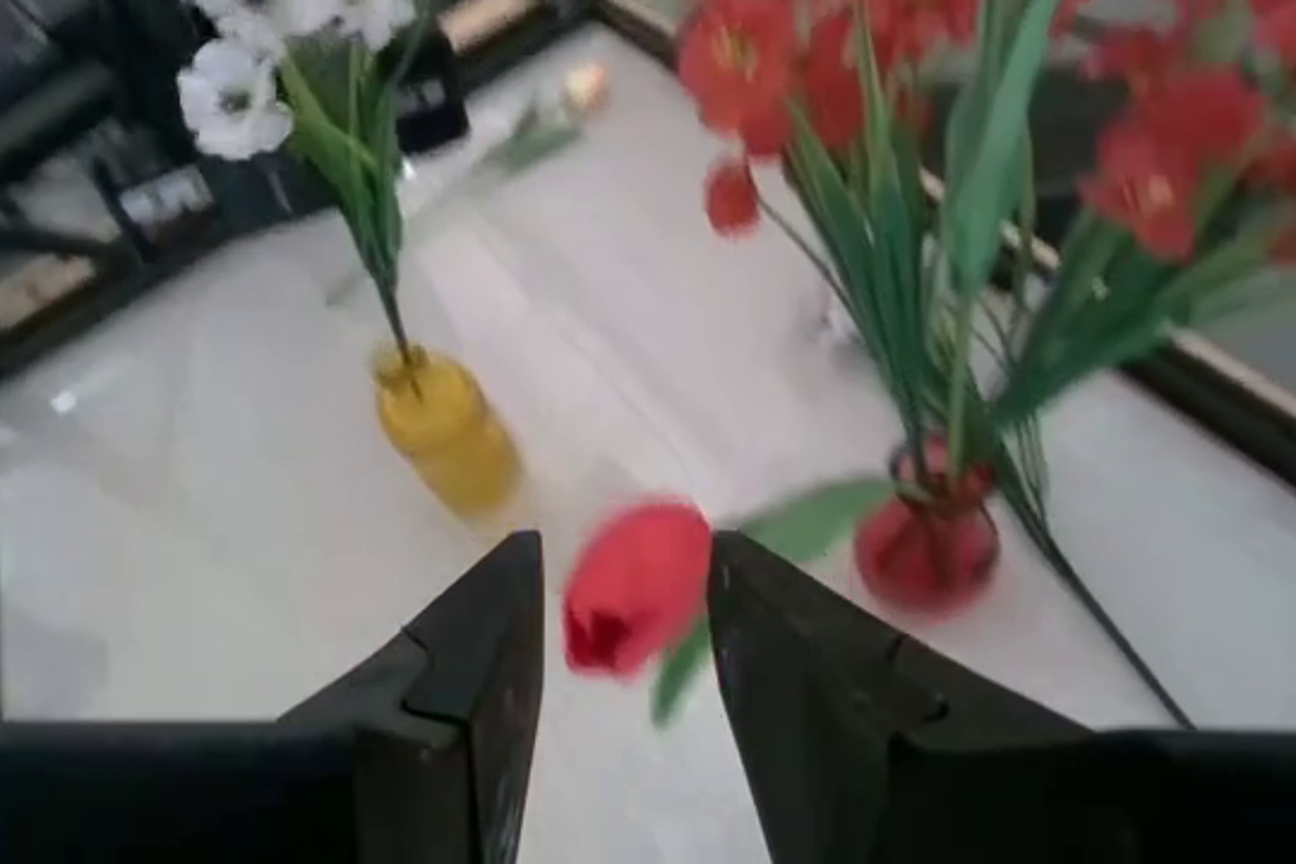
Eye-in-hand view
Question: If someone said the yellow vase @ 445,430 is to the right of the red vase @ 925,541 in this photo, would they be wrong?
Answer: Yes

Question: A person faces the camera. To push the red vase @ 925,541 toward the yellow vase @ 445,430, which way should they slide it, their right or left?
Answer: Right

